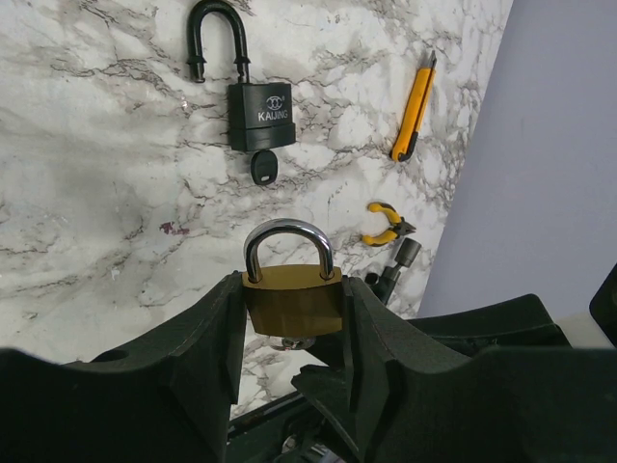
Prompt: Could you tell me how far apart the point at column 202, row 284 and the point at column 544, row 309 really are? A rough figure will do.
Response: 247 millimetres

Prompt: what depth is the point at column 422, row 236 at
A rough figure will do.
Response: 668 millimetres

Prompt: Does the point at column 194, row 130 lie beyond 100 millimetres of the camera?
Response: Yep

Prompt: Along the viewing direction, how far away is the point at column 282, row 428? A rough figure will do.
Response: 481 millimetres

